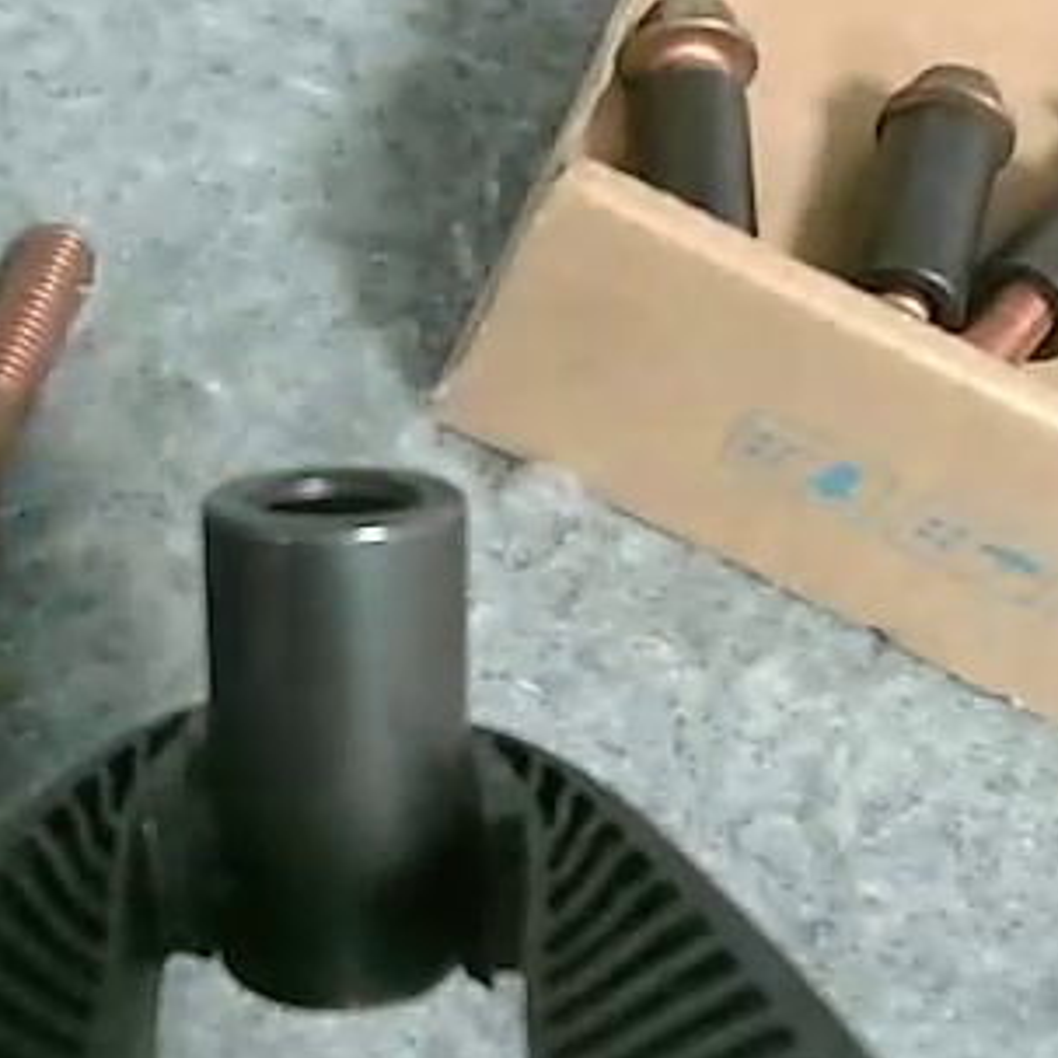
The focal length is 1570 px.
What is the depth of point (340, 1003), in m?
0.12
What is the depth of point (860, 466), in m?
0.18
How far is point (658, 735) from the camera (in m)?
0.19
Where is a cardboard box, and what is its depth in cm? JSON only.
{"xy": [1017, 560], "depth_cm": 18.1}
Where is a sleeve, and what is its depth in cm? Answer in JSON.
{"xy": [336, 675], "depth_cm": 11.0}
